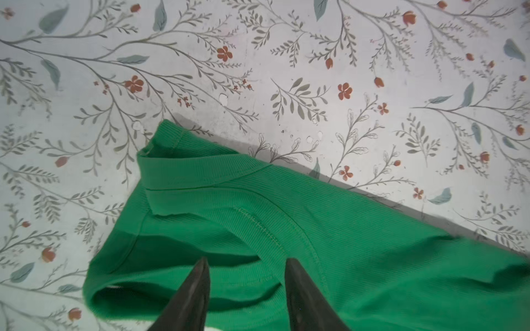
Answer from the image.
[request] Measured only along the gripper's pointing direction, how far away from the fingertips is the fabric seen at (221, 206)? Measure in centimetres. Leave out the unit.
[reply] 6.4
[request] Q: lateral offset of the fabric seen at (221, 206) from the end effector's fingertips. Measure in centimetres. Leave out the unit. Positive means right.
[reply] -2.2
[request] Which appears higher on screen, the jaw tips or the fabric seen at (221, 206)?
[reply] the fabric seen at (221, 206)
